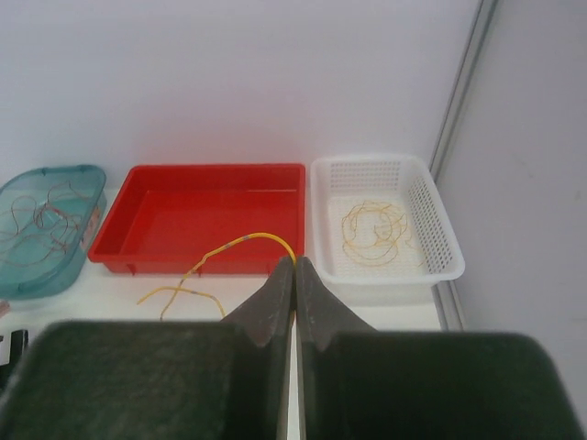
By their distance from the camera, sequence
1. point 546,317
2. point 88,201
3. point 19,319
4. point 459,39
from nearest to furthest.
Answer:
point 546,317 → point 459,39 → point 19,319 → point 88,201

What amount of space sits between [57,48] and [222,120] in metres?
0.339

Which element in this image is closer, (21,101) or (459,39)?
(459,39)

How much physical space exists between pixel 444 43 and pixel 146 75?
58.9 cm

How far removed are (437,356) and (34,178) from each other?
110.9 centimetres

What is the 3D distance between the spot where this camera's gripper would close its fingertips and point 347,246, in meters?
0.650

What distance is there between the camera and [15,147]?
2.862 ft

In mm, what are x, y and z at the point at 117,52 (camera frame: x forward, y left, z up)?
(693, 343, 335)

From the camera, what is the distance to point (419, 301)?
0.711m

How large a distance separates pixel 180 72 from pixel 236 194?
31.8 cm

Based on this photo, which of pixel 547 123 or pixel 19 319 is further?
pixel 19 319

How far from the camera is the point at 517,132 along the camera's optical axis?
1.772ft

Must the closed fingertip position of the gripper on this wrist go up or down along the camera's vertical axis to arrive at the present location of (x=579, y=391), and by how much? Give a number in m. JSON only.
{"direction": "down", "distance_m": 0.182}

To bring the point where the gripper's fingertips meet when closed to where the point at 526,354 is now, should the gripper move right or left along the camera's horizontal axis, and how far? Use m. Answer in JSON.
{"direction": "right", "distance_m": 0.022}

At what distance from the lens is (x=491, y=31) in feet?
2.015

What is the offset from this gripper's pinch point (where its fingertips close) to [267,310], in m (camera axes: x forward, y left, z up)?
(-0.063, 0.005, -0.004)

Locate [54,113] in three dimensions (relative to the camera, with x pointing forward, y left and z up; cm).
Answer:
(79.6, 53.7, 24.8)

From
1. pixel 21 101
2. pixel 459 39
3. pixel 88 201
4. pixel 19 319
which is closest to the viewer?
pixel 459 39

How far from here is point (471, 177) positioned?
0.692m

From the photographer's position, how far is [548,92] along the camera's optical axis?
0.473m

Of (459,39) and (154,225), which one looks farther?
(154,225)

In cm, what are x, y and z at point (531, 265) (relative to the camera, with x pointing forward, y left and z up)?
(50.5, -34.4, -6.1)

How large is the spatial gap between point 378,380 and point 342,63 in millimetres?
747

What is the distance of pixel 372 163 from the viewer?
856 millimetres

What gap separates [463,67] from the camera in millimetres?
679

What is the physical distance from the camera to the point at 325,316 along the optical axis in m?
0.082

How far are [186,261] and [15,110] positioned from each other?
1.772 feet
